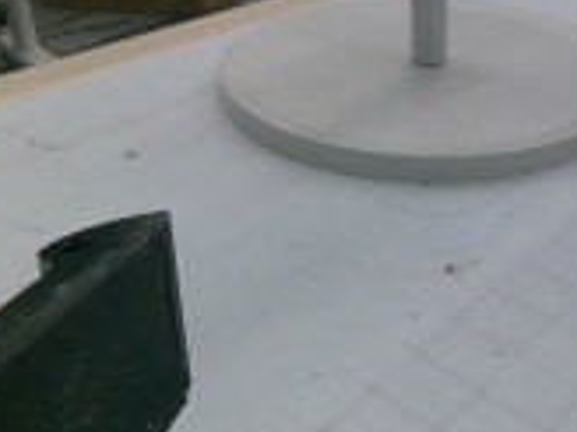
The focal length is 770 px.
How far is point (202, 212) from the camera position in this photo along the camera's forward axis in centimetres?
30.7

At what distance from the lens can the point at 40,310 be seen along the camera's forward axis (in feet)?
0.24

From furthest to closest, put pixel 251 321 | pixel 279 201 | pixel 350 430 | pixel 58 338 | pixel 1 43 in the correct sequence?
pixel 1 43
pixel 279 201
pixel 251 321
pixel 350 430
pixel 58 338

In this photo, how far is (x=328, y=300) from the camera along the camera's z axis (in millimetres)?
256

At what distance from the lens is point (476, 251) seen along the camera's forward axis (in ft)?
0.89

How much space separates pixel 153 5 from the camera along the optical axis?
92.72 inches

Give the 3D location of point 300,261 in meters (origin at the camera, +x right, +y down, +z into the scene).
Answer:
(0.006, 0.016, 0.276)

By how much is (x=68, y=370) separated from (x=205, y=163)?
26.7 centimetres

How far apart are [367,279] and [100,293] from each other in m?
0.19

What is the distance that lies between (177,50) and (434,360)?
0.908 ft

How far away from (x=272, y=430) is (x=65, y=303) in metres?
0.15

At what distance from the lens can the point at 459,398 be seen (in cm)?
21.4

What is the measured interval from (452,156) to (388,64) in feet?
0.32

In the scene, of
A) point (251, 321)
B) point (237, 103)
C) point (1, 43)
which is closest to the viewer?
point (251, 321)

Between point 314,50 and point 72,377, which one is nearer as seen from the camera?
point 72,377

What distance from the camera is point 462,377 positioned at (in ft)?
0.72

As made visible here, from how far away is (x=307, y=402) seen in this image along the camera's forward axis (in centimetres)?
22.1

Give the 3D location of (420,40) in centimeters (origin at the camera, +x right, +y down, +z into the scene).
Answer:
(6.6, -8.8, 37.9)

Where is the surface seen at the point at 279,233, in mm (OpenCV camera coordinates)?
(-2, 6, 291)

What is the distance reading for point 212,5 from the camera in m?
2.35

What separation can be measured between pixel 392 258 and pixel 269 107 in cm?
11.2

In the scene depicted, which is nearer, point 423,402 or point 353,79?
point 423,402

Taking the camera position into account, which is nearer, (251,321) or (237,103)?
(251,321)
